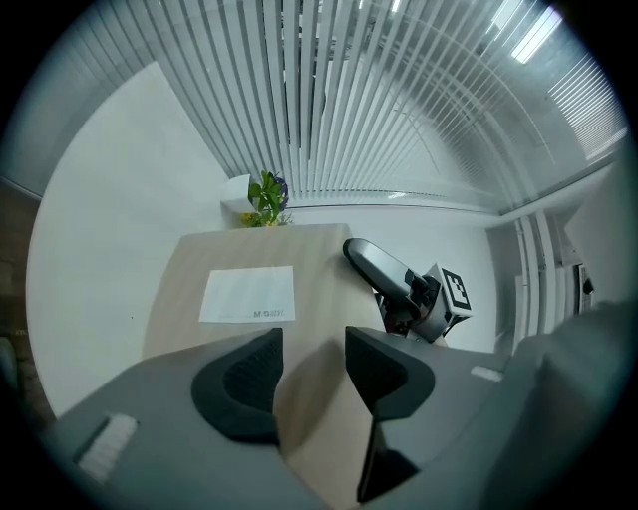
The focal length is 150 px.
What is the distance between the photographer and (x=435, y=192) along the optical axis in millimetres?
550

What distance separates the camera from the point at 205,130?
20.3cm

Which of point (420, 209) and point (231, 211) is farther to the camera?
point (420, 209)

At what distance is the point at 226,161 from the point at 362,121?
327mm

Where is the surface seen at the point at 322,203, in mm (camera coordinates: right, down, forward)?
(11, -183, 548)

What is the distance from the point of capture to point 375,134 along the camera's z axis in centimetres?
28.3

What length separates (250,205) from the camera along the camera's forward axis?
302 mm

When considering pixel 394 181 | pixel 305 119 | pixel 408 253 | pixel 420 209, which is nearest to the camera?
pixel 305 119

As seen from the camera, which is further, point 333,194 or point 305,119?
point 333,194

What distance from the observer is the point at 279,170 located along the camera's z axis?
0.383m

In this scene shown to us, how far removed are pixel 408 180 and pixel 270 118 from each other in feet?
1.589

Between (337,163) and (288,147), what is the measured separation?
0.145 meters

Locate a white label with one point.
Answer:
(248, 296)

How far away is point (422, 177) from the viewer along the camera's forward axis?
44.6cm

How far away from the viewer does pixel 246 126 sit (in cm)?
22.7

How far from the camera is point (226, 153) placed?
0.924 ft

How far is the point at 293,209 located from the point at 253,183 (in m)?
0.285

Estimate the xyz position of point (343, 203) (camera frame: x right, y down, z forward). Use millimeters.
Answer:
(91, -187, 555)
